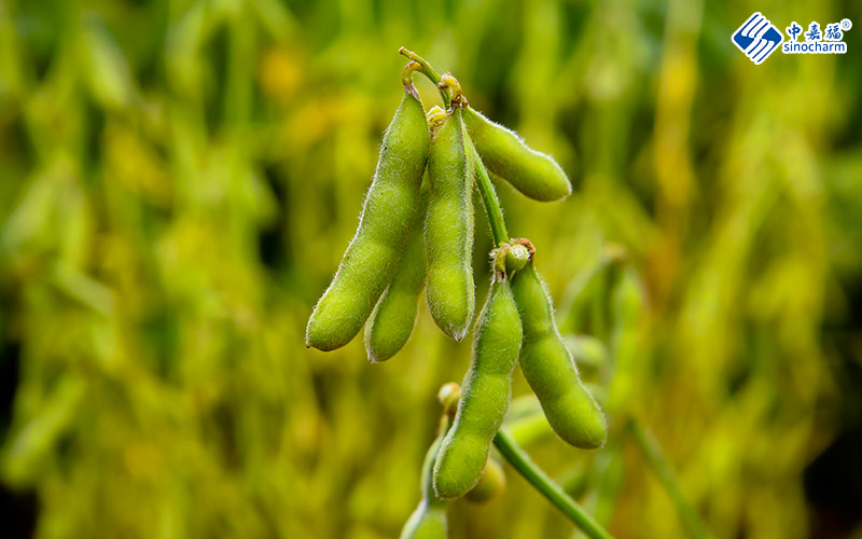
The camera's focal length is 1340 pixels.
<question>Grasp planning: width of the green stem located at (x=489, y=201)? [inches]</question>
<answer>0.1 inches</answer>
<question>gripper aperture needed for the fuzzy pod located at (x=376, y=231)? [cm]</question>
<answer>0.9 centimetres</answer>
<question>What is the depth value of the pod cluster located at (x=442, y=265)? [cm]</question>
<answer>24.1 centimetres</answer>
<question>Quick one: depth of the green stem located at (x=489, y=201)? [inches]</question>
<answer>9.8 inches</answer>
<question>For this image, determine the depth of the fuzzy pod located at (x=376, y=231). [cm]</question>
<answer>24.4 centimetres</answer>
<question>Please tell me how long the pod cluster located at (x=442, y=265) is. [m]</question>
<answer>0.079 metres</answer>
